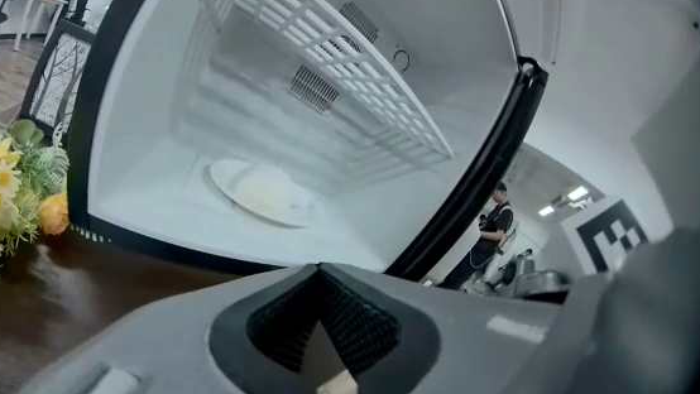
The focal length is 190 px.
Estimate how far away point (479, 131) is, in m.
0.24
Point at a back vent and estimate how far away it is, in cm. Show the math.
Pixel: (308, 86)
Opposite edges: (294, 77), (332, 103)
Size in the image = √((332 − 294)² + (103 − 77)²) = 46 px
True size ≈ 8.3 cm
Depth = focal length × true size / size in the image = 190 × 8.3 / 46 = 34.3 cm
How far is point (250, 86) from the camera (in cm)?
28.1
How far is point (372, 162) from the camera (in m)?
0.40
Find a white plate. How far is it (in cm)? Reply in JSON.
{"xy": [225, 172], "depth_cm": 22.3}
